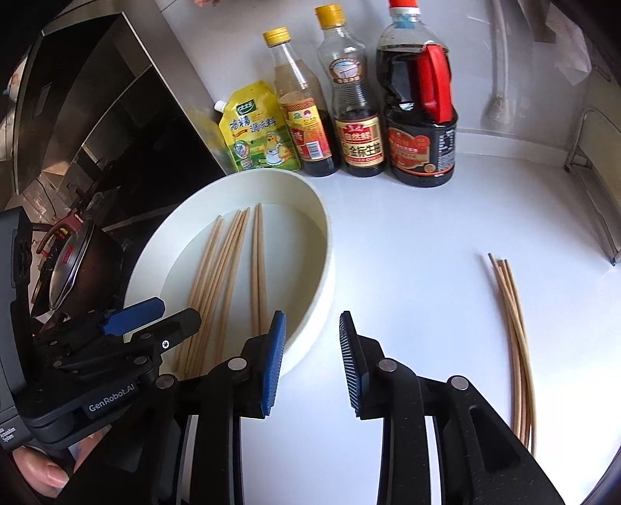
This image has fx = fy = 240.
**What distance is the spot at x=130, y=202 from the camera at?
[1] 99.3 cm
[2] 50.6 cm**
[2] 50.6 cm

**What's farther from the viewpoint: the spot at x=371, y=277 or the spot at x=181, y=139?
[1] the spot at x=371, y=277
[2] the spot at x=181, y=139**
[2] the spot at x=181, y=139

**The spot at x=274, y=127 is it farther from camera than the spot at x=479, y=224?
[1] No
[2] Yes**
[2] Yes

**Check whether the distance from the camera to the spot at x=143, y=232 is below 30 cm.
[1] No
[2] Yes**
[1] No

